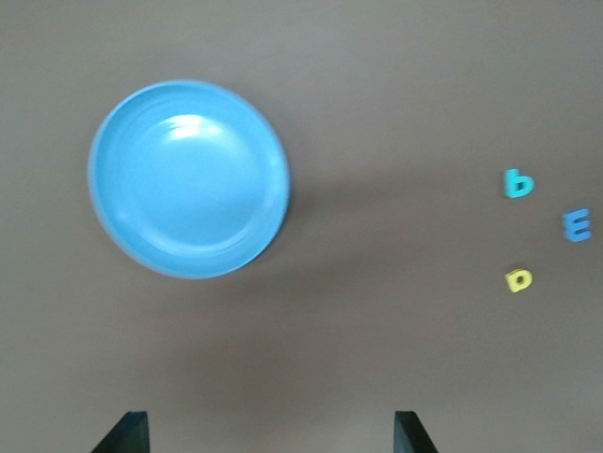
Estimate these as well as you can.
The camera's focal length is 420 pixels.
Give me the range from the camera to the blue plate near (187, 179).
(1) 36 in
(2) 4 in
(3) 8 in
(4) 17 in
4
What's the lateral misalignment of the blue plate near (187, 179) relative to the jaws?
(1) right 4 in
(2) left 4 in
2
camera view, up or down, to get the fingers pointed at the blue plate near (187, 179)
(1) down
(2) up
2
